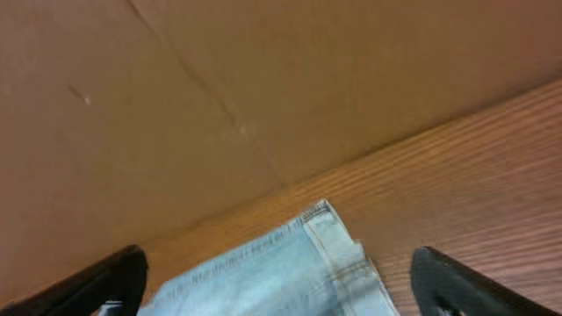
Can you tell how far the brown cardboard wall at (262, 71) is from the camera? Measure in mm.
259 mm
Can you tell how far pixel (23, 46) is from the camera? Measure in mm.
223 mm
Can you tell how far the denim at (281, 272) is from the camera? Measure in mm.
290 mm
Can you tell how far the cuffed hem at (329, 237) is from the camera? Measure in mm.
288 mm
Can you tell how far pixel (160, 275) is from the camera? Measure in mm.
383 mm
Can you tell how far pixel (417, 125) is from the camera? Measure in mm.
322 mm
